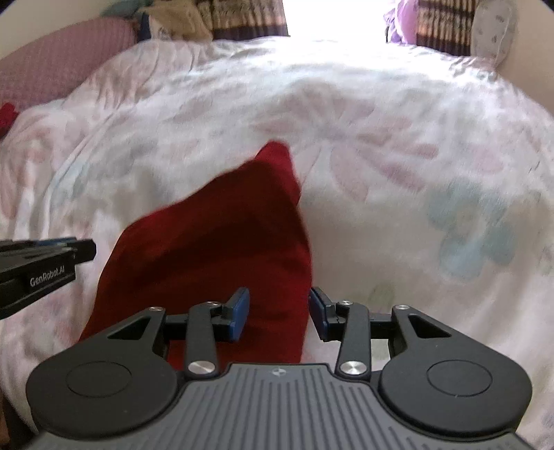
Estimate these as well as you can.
Can you tell how far the surface at (x=114, y=426) is from the camera?
[1] 15 mm [2] 32 mm [3] 68 mm
[2] 32 mm
Can you tell how far the surface at (x=311, y=354) is from the camera?
[1] 394 mm [2] 95 mm [3] 46 mm [4] 193 mm
[4] 193 mm
Give me the depth of the surface at (x=382, y=100).
[1] 480 mm [2] 913 mm
[1] 480 mm
what is distance of the surface at (x=362, y=180) to the camera
[1] 76 mm [2] 308 mm [3] 621 mm [4] 153 mm
[2] 308 mm
